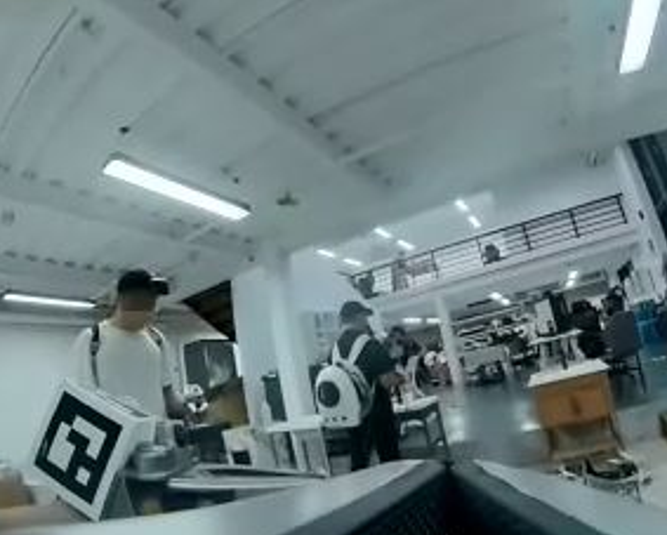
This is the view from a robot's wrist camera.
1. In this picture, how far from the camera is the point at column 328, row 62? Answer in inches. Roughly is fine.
About 82 inches from the camera.
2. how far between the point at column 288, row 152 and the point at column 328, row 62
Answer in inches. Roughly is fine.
Close to 38 inches.
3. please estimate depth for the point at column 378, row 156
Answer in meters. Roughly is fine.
Its depth is about 3.17 meters.
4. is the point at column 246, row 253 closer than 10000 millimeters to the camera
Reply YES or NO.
YES
